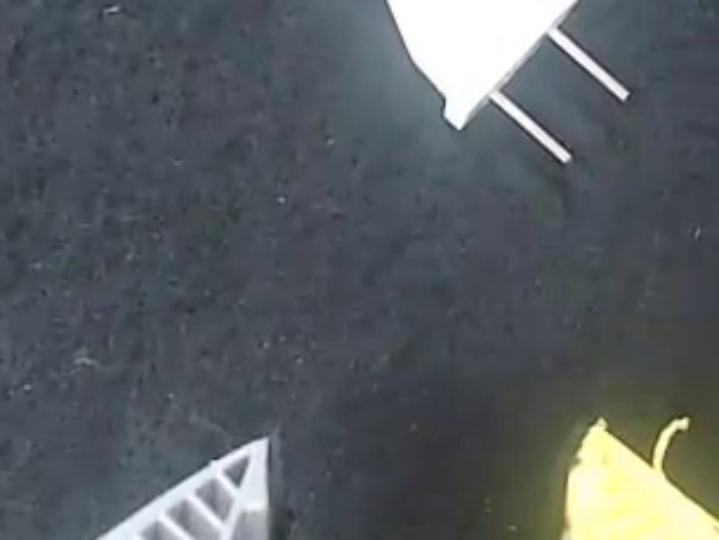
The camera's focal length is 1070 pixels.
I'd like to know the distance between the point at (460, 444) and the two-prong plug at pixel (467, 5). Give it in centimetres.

6.8

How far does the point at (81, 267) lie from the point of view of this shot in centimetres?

16.6

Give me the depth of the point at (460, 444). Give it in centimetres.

16.2

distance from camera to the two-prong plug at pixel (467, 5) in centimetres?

16.8

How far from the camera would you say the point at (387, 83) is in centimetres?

17.2

